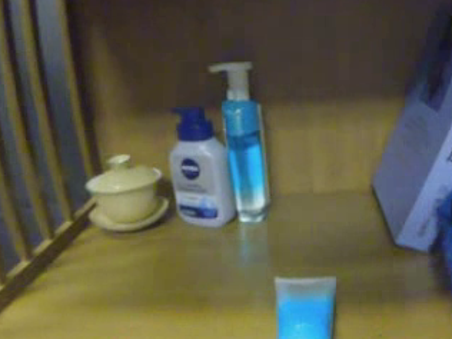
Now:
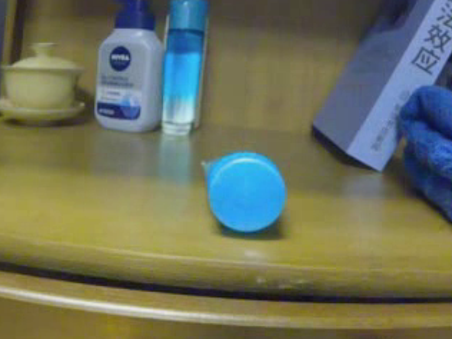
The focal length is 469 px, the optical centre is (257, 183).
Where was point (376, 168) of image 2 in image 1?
[423, 250]
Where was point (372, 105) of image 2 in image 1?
[416, 198]
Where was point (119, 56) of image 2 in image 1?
[189, 167]
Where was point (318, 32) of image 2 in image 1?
[366, 94]
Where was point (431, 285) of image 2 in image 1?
out of view
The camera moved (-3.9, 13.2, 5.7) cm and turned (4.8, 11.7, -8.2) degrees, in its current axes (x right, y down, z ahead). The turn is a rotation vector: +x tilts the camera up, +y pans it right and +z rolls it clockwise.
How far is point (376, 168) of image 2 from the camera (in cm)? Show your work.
In image 1: (423, 250)
Lens distortion: too large to triangulate
Depth ≈ 35.5 cm
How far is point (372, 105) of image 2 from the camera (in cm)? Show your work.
In image 1: (416, 198)
Lens distortion: too large to triangulate
Depth ≈ 35.0 cm
